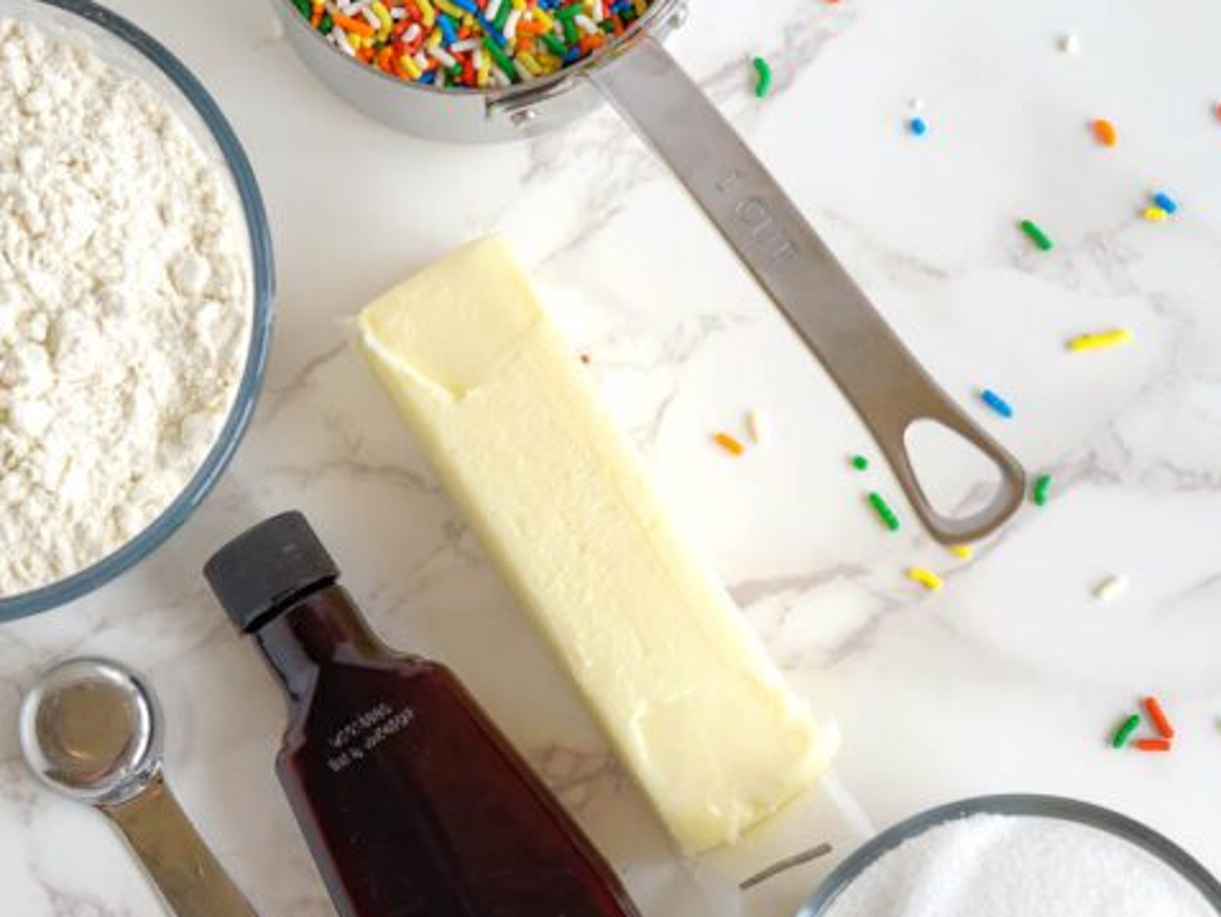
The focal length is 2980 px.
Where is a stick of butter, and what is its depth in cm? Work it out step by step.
Position in the image: (591, 545)
Edges: (420, 272), (762, 821)
Apparent size = √((762 − 420)² + (821 − 272)²) = 647 px
Actual size ≈ 11.8 cm
Depth = focal length × actual size / apparent size = 2980 × 11.8 / 647 = 54.3 cm
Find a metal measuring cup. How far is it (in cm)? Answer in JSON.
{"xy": [678, 146], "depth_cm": 54.2}
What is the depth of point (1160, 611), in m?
0.58
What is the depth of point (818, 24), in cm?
58.2
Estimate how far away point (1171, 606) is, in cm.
57.9
